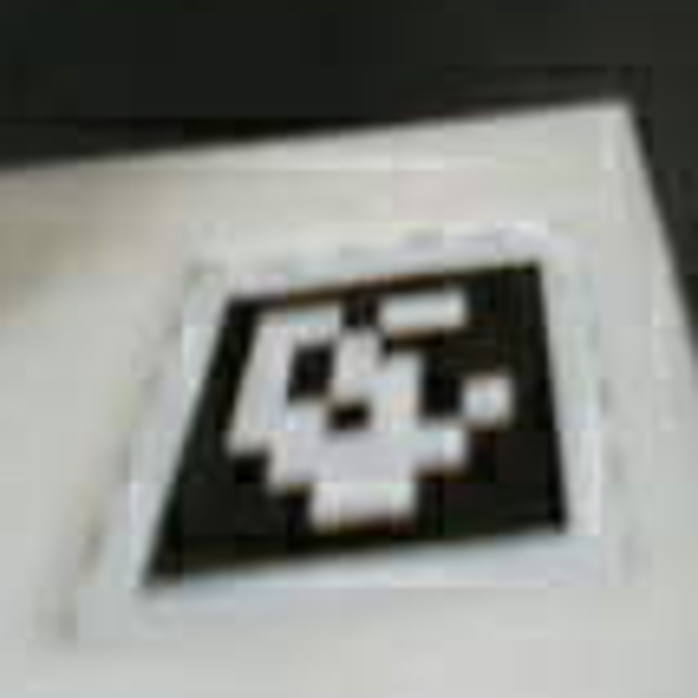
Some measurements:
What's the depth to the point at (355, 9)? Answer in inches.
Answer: Relative to the camera, the point at (355, 9) sits at a depth of 5.4 in.
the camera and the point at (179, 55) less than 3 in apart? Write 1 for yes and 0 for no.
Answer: 0
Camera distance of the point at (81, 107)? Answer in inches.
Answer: Along the camera's viewing axis, the point at (81, 107) is 5.6 in out.
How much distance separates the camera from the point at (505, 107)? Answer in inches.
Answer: The estimated depth of the point at (505, 107) from the camera is 5.4 in.
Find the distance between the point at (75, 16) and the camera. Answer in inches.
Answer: The point at (75, 16) lies at roughly 5.5 in from the camera.
